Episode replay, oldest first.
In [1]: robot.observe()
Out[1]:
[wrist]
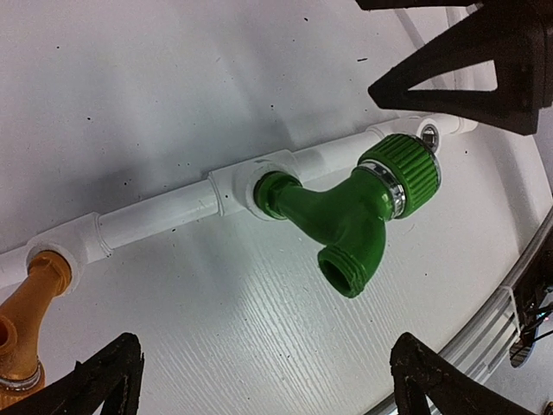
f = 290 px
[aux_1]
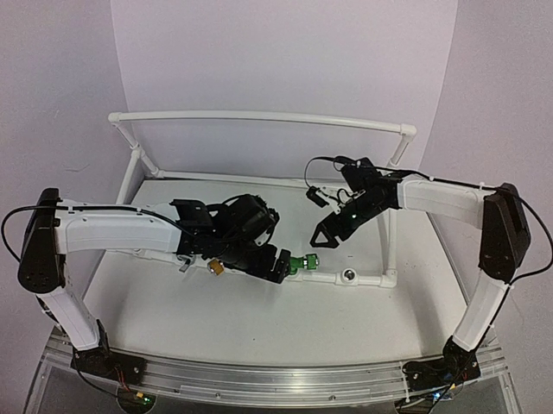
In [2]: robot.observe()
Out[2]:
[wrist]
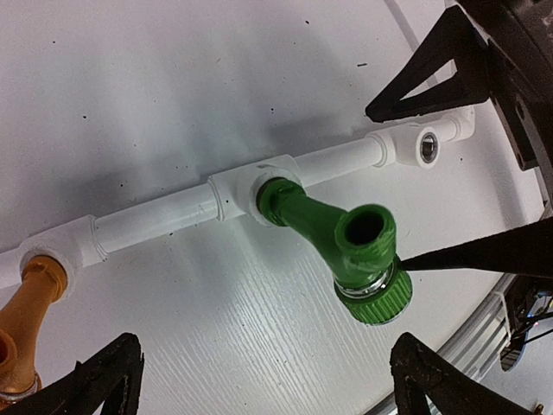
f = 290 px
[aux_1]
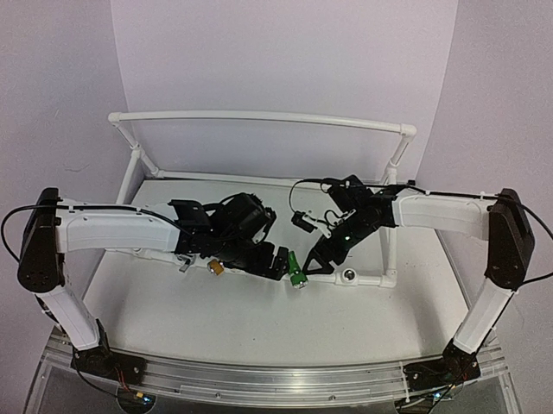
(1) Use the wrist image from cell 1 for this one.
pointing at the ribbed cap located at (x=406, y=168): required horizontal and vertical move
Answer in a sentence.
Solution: The alignment correction needed for the ribbed cap located at (x=406, y=168) in the gripper frame is 60 millimetres right and 49 millimetres up.
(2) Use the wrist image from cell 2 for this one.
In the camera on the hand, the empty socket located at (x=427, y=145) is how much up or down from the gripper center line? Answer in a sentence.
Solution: In the wrist camera image, the vertical offset of the empty socket located at (x=427, y=145) from the gripper's pointing line is 32 millimetres up.
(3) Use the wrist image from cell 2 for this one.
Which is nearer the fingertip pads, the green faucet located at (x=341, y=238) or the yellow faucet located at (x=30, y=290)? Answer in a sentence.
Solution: Among the green faucet located at (x=341, y=238) and the yellow faucet located at (x=30, y=290), the end effector's fingertips are closer to the green faucet.
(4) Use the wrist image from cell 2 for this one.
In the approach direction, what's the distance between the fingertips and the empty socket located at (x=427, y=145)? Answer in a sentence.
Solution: The along-axis distance from the fingertips to the empty socket located at (x=427, y=145) works out to 169 millimetres.
